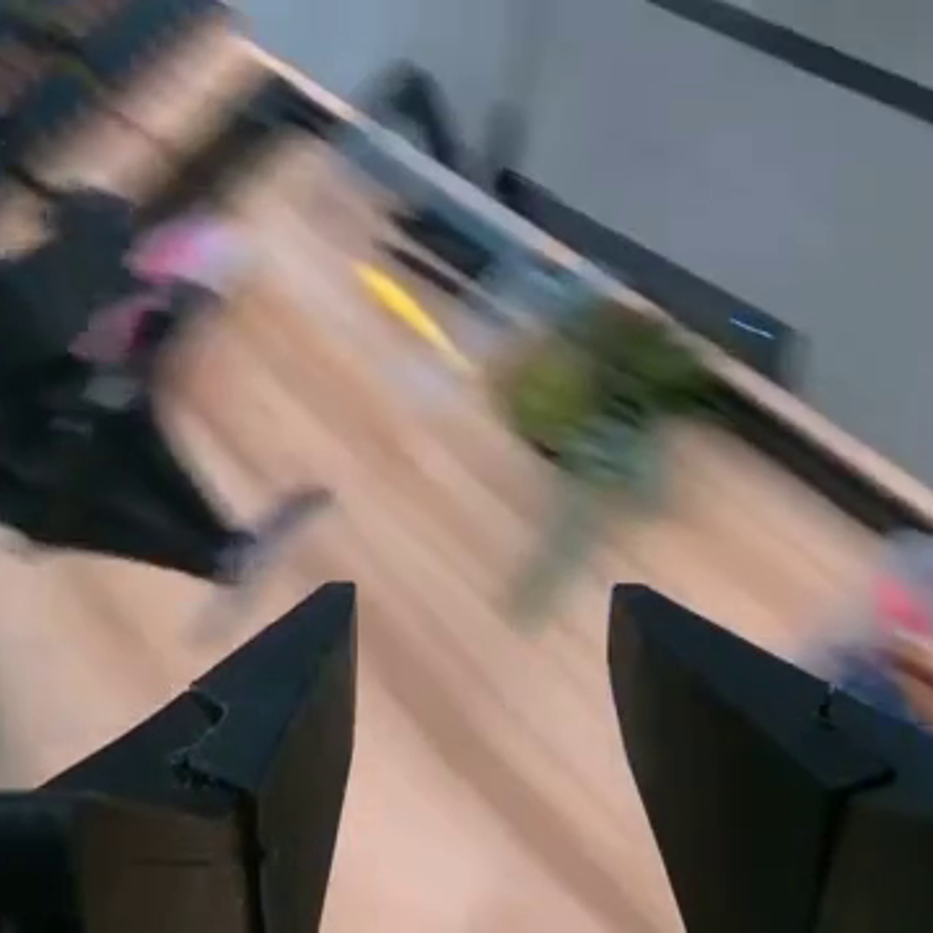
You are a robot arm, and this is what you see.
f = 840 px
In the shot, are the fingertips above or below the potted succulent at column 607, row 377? below
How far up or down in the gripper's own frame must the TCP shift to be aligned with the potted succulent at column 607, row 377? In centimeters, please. down 6.5 centimeters
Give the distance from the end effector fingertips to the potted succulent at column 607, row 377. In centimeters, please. roughly 39.8 centimeters
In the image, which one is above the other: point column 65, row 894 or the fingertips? the fingertips
